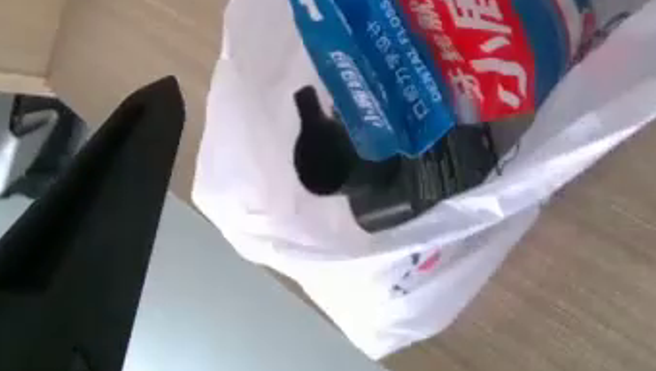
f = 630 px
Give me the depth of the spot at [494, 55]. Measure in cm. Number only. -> 26.0
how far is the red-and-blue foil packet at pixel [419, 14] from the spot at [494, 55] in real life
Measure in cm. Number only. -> 3.8
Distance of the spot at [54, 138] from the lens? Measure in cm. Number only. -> 173.2
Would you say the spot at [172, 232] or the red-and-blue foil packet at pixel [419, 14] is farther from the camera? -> spot at [172, 232]
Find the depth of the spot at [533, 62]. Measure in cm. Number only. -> 26.8
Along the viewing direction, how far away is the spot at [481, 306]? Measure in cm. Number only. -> 34.9
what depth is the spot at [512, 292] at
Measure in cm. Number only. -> 33.9
